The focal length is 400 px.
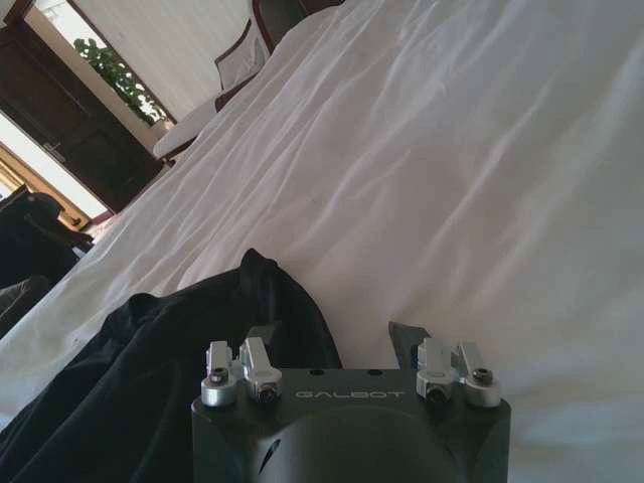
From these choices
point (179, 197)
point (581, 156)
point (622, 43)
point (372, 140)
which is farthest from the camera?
point (179, 197)

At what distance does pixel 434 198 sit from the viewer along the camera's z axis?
0.255 meters

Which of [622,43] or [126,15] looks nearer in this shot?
[622,43]

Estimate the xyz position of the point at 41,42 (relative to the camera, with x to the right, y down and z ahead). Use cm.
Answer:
(-280.1, -206.6, 396.2)

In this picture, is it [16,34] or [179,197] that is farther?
[16,34]

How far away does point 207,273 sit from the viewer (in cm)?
36.2

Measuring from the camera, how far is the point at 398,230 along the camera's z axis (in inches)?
9.88

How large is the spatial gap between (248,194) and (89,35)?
4711 mm

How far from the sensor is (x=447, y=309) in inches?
7.37

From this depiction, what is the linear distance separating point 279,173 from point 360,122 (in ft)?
0.343

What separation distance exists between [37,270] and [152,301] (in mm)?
2790

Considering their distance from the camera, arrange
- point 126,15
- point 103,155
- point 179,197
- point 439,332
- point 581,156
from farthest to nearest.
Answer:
point 103,155 → point 126,15 → point 179,197 → point 581,156 → point 439,332

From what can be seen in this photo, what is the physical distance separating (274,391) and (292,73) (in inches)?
33.02

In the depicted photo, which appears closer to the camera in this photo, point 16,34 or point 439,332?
point 439,332

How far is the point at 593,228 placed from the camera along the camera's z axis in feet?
0.577

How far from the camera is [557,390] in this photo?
13.7 cm

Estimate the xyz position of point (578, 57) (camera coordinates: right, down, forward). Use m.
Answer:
(0.189, -0.136, 0.281)

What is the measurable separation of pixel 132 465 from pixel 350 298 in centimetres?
15.7

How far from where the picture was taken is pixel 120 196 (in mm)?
4299

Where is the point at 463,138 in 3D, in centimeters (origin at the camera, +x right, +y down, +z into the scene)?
(10.8, -7.9, 28.9)

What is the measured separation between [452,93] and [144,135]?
5.055 metres

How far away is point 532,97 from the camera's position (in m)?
0.278

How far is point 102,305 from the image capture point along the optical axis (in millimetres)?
487
